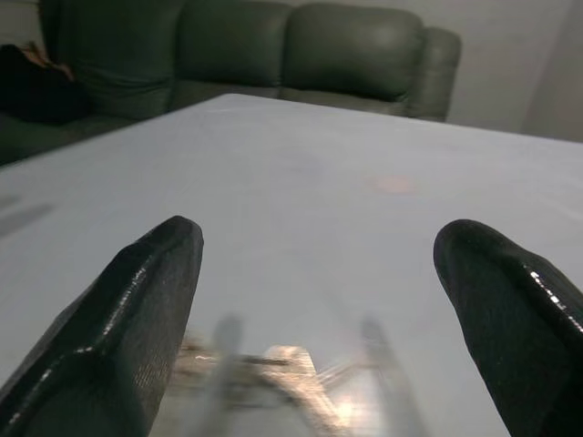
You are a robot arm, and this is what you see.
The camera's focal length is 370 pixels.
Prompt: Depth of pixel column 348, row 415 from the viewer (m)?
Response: 0.170

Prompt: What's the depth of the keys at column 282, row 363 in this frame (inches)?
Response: 7.5

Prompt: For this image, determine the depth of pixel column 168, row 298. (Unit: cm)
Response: 7.6

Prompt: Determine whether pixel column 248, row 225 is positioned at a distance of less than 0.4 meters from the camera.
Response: Yes

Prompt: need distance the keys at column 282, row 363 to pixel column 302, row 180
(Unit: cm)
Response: 25.7

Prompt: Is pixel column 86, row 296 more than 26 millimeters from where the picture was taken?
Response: Yes

